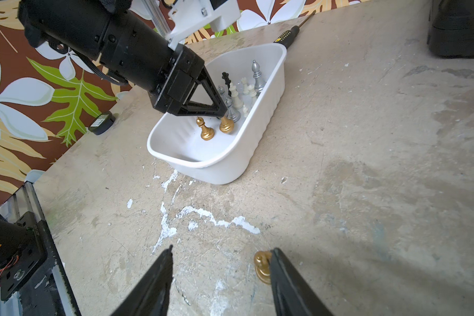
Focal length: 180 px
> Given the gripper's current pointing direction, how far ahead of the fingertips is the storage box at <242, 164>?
0.140 m.
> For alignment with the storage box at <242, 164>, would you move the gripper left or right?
Right.
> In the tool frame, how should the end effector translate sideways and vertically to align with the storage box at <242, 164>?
0.027 m to the right, then 0.023 m down.
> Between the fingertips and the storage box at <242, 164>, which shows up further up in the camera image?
The storage box at <242, 164>.
